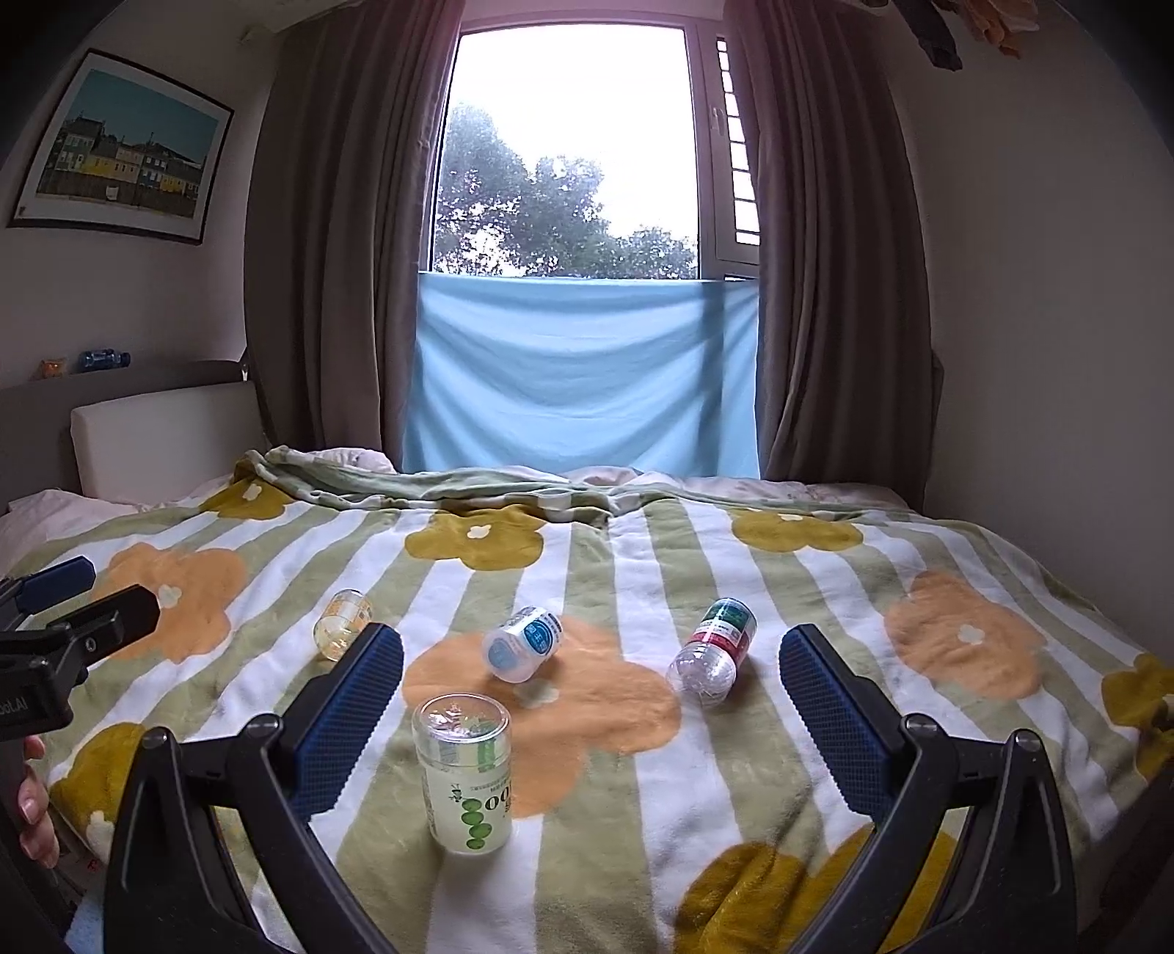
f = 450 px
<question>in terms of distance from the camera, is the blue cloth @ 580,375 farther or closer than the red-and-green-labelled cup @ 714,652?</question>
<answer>Farther.</answer>
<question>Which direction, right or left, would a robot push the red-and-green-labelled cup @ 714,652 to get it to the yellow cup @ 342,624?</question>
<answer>Left.</answer>
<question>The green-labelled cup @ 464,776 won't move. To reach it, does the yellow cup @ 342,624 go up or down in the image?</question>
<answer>Down.</answer>
